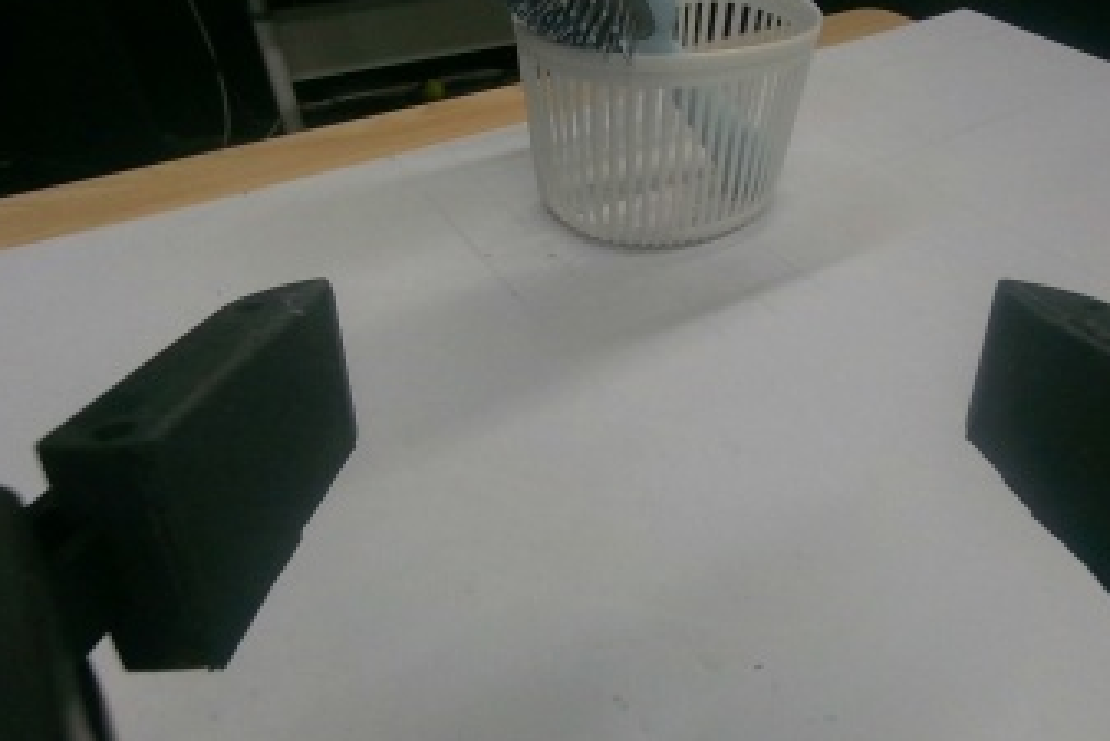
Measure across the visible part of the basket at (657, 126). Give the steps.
Real span ≈ 12.1 cm
Edges: (531, 125), (799, 89)
Apparent span = sqrt((799 - 531)^2 + (125 - 89)^2) = 270 px
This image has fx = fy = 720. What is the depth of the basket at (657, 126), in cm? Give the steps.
Distance from the camera = focal length * real span / apparent span = 720 * 12.1 / 270 = 32.3 cm
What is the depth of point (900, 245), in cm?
35.2
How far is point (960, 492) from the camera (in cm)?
24.1
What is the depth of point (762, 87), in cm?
29.9
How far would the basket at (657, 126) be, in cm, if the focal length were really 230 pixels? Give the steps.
Distance from the camera = focal length * real span / apparent span = 230 * 12.1 / 270 = 10.3 cm
